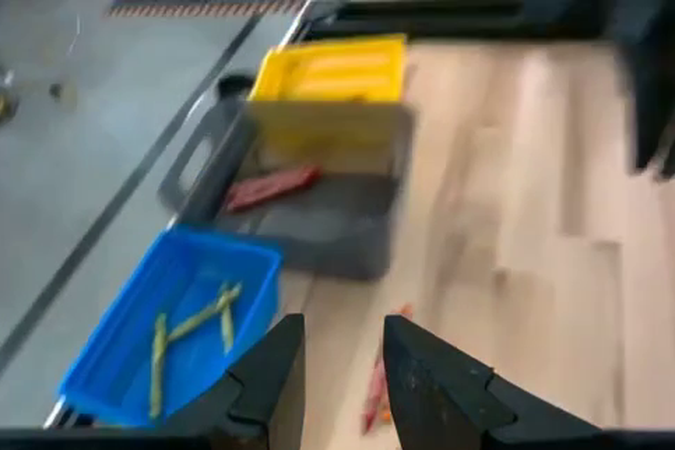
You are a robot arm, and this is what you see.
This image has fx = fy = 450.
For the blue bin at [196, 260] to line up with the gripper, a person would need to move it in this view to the right.
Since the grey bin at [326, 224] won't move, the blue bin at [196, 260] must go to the right in the image to meet it.
